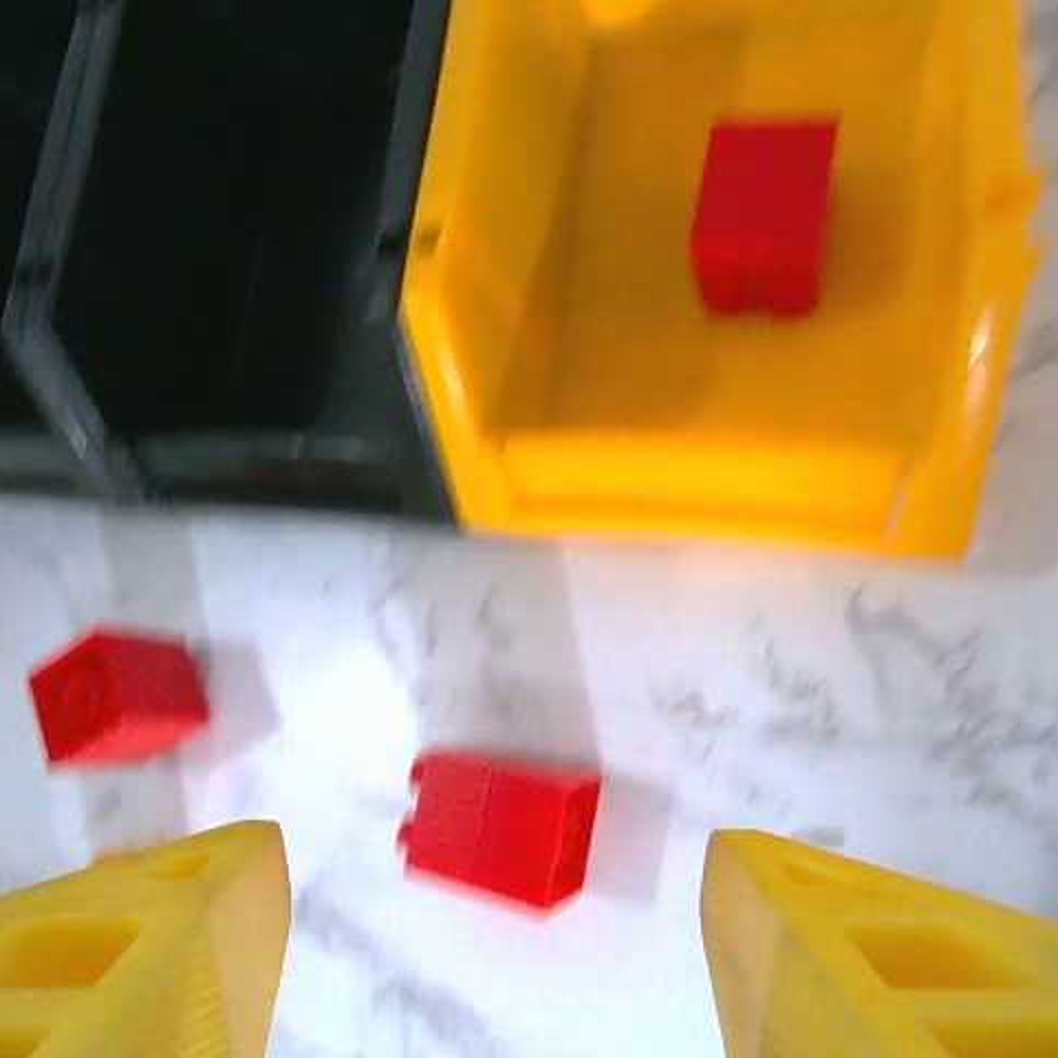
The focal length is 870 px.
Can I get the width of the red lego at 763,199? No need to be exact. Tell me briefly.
Somewhere near 3 centimetres.
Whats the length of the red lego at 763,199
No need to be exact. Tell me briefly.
Around 5 centimetres, longest side.
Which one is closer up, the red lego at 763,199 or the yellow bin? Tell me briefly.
The red lego, it seems.
